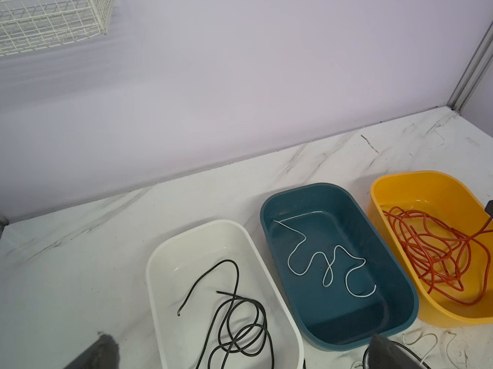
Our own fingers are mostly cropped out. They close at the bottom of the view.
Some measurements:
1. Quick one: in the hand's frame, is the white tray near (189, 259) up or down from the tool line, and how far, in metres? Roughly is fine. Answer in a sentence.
The gripper should go 0.18 m down.
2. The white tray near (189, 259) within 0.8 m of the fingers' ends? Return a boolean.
true
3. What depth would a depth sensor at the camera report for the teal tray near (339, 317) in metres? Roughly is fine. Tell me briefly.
Looks like 0.37 m.
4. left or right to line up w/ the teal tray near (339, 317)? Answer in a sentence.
That's right.
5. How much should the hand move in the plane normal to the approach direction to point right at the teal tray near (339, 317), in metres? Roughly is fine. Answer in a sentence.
You'd move 0.14 m right and 0.21 m down.
